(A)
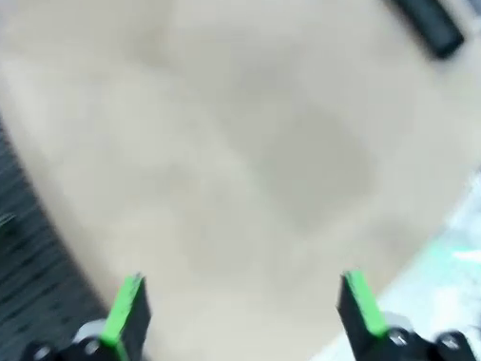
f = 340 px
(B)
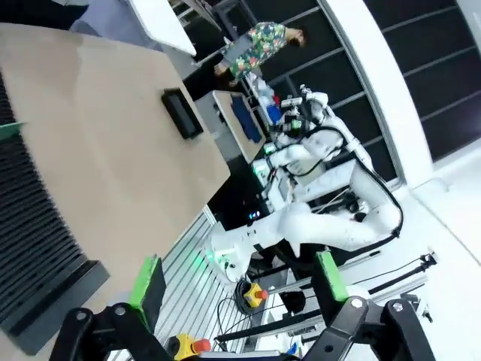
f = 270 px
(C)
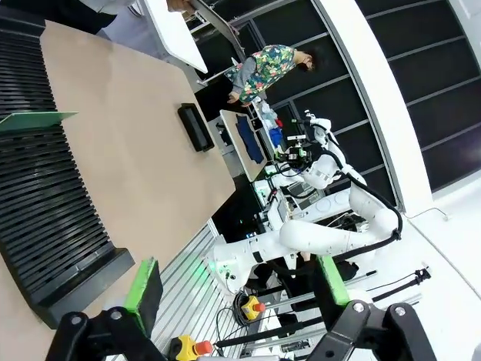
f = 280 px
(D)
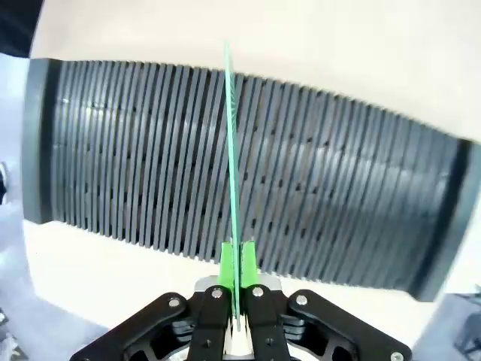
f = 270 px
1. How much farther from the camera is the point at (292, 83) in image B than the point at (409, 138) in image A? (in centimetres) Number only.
406.3
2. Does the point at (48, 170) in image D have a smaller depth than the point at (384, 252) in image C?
yes
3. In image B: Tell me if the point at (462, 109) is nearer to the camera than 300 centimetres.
no
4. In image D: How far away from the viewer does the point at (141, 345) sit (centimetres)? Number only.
8.0
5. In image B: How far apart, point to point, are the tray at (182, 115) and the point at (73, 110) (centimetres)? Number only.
47.4
